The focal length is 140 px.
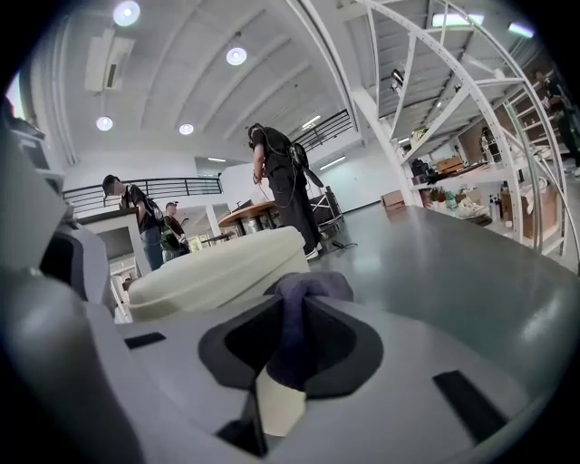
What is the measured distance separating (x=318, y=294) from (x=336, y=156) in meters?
5.970

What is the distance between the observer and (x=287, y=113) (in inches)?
216.54

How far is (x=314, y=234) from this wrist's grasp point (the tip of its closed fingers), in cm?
132.7

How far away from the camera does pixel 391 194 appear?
7.002 feet

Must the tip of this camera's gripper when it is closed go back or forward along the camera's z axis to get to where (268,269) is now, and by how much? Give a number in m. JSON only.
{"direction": "forward", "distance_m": 0.028}

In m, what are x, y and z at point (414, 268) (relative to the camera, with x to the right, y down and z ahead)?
(0.602, 0.202, 0.519)

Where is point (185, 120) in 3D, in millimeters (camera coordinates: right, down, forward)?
(-4335, -4351, 3842)

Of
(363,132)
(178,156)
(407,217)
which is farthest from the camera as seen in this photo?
(178,156)

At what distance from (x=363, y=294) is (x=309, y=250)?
0.796 m

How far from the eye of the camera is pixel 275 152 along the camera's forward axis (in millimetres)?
1279

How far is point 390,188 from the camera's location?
4.495 meters

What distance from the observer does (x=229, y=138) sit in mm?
5934

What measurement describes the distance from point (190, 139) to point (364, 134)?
7146 mm

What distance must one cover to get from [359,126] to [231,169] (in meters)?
4.807

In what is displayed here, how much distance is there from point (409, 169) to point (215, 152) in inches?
296.42

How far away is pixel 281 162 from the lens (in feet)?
4.202

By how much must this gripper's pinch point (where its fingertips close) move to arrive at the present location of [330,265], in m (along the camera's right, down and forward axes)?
(0.311, 0.249, 0.920)

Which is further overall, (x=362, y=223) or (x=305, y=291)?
(x=362, y=223)

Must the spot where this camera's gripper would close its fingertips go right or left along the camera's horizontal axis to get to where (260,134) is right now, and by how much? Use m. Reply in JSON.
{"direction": "left", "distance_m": 0.324}

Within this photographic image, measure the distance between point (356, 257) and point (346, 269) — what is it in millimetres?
178

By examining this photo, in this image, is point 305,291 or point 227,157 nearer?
point 305,291

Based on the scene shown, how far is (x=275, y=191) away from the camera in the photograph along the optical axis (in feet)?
4.396

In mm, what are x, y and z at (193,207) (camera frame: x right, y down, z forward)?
(-3775, -786, 4561)

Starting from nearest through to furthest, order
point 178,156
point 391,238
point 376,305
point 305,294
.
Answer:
point 305,294, point 376,305, point 391,238, point 178,156

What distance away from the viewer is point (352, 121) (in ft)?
10.856

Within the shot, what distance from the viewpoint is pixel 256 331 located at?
73 mm
